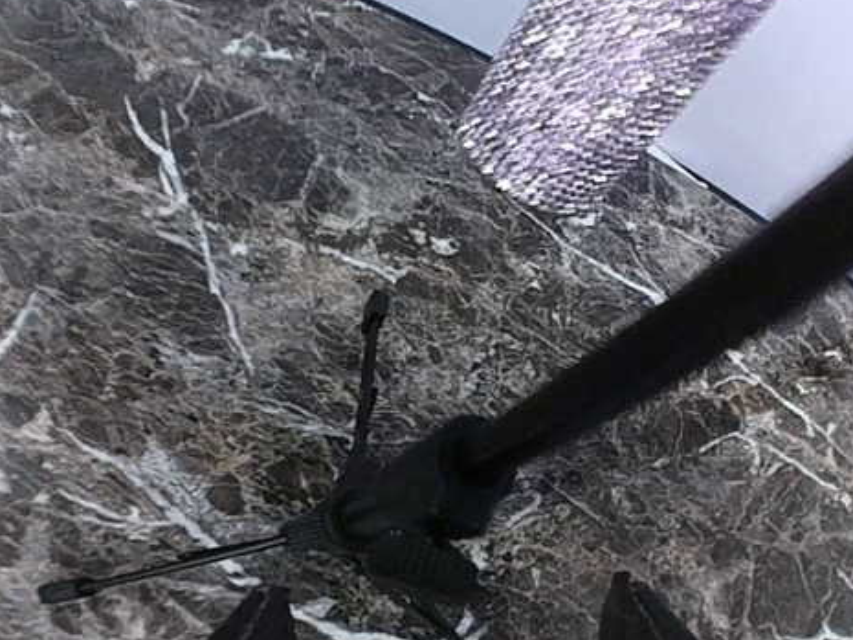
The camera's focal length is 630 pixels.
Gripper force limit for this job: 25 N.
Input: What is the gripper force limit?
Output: The gripper force limit is 25 N.
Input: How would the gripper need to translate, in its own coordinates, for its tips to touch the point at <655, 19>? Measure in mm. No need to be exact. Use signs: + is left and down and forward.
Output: [-35, -88, +45]
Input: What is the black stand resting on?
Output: It is resting on a dark marble-patterned surface.
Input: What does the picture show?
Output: A black stand with a pole and thin splayed legs stands on a dark marbled surface with white veins, near a shiny sequined lilac item and pale flat panels.
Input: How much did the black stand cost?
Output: Can't tell from the photo.
